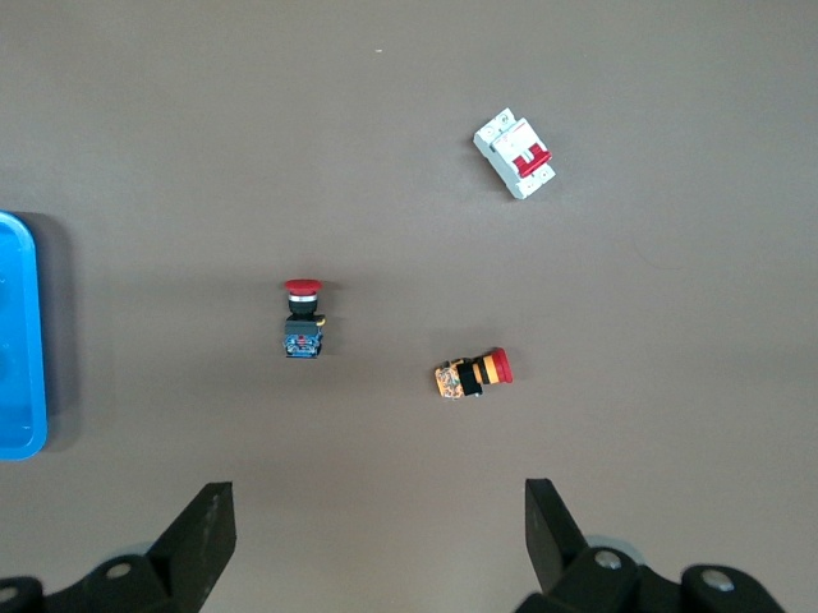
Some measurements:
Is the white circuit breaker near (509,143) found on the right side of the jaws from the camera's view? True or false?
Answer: true
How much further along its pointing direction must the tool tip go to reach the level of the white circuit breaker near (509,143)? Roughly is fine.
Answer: approximately 29 cm
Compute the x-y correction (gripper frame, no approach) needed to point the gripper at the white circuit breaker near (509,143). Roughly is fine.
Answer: 10 cm right; 17 cm up
